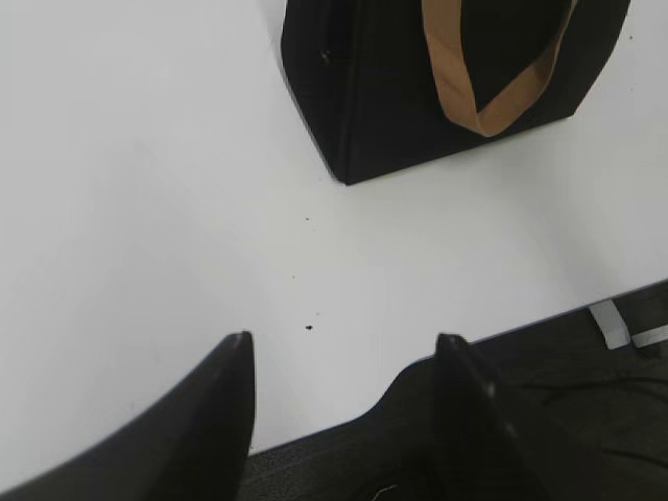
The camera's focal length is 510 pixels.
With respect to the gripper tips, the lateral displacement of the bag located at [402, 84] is 0.04 m to the right.
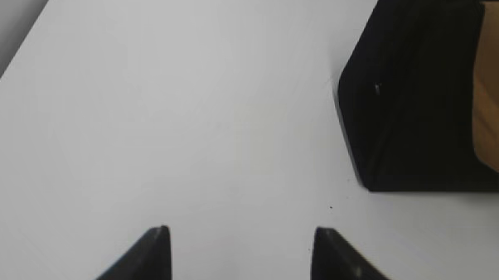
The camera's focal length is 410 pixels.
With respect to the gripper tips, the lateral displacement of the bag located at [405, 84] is 0.14 m to the right.
